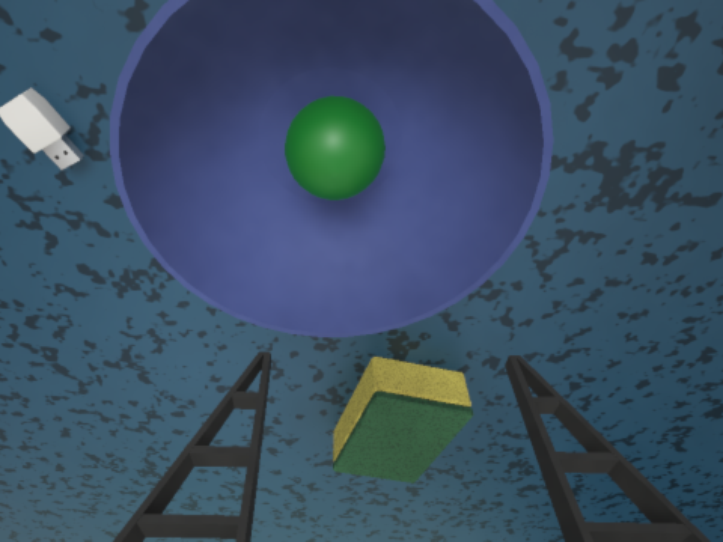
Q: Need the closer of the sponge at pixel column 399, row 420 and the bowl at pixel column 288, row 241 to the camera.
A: The bowl is the nearer one.
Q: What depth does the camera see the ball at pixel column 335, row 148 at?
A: Depth: 16.3cm.
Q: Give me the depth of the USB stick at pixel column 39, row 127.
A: Depth: 18.3cm.
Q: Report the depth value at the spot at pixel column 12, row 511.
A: Maybe 46.2cm.
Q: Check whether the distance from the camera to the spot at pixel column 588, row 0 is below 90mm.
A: No.
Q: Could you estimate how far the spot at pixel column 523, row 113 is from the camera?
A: The depth is 16.0cm.
